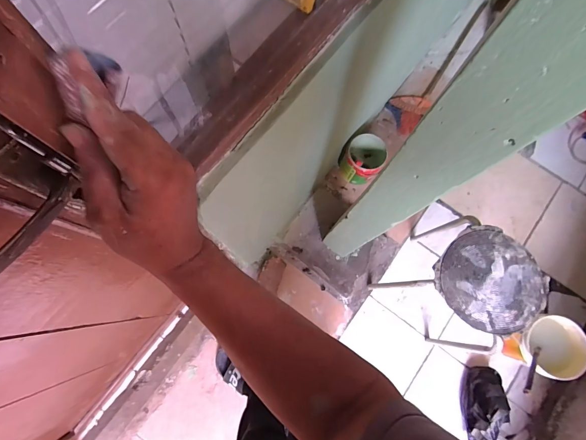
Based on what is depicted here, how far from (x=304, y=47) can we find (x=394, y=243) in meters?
1.034

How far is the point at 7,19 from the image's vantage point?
14.5cm

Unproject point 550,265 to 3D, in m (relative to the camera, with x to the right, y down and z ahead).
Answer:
(1.153, 0.206, 1.434)

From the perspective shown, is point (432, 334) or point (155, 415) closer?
point (155, 415)

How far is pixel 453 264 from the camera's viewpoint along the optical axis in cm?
83.7

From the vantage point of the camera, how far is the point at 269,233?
125.3 centimetres

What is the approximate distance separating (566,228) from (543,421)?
0.796 m

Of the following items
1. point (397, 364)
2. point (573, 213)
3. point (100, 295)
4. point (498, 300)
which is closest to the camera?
point (100, 295)

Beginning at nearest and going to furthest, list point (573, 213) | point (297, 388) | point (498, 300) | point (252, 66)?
point (297, 388), point (252, 66), point (498, 300), point (573, 213)

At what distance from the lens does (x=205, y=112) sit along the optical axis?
1.337ft

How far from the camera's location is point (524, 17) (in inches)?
9.42

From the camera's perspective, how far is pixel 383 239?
51.33 inches

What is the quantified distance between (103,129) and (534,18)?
309 mm

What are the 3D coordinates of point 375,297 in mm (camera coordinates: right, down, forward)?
(338, 316, 1289)

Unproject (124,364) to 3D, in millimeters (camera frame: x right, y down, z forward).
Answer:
(-601, 514, 1093)

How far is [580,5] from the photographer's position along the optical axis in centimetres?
21.6

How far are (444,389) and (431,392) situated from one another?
5.0 cm

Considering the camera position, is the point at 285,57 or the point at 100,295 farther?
the point at 100,295

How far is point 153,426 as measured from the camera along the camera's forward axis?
1.120m

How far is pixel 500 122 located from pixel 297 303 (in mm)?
1052

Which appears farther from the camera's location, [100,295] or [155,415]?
[155,415]

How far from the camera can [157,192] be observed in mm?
202

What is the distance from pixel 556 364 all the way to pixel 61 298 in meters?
1.555
